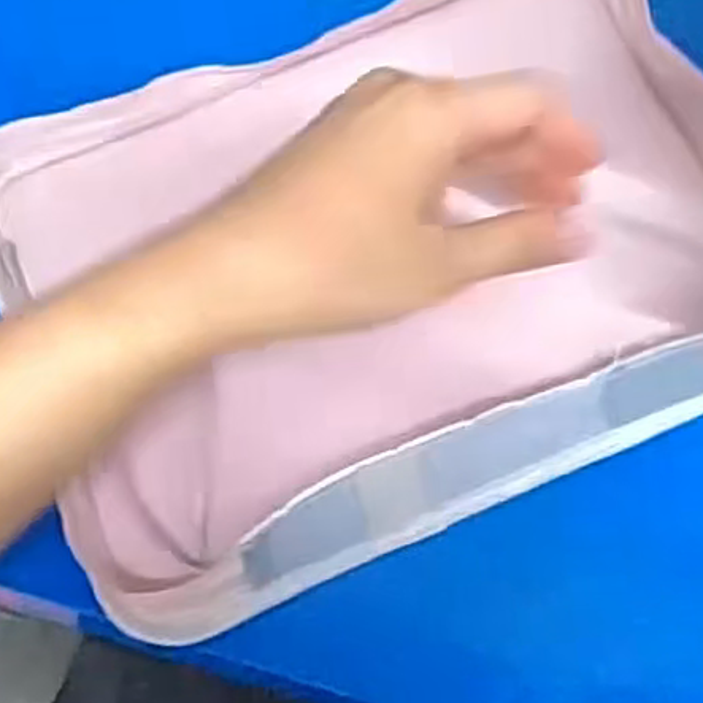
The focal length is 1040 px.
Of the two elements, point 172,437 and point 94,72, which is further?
point 94,72

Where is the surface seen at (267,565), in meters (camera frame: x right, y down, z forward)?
(-0.033, 0.083, 0.405)

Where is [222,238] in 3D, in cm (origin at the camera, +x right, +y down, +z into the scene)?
(-3.9, -3.4, 31.3)

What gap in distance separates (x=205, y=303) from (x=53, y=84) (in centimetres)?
26.3

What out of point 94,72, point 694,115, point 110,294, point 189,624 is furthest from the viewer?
point 94,72

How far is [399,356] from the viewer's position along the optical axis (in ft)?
1.457

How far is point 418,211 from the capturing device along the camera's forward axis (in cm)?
32.9

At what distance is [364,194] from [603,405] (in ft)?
0.532

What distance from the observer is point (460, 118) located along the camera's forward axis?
327 millimetres

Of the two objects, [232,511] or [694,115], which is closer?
[232,511]

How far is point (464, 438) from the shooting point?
1.352 ft

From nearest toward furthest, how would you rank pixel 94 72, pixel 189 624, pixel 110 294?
pixel 110 294 < pixel 189 624 < pixel 94 72

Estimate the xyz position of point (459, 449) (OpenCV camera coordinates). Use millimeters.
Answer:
(42, 39, 413)

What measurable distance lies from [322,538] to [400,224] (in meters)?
0.147

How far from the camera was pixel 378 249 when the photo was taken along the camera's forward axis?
12.51 inches

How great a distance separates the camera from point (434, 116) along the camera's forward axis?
12.66 inches

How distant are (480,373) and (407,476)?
0.201ft

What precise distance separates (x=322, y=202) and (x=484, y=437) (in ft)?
0.465

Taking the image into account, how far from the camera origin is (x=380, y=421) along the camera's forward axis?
0.438m

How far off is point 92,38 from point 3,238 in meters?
0.128

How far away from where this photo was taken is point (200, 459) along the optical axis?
41.6 cm

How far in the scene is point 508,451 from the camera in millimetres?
419

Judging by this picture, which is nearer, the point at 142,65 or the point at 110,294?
the point at 110,294
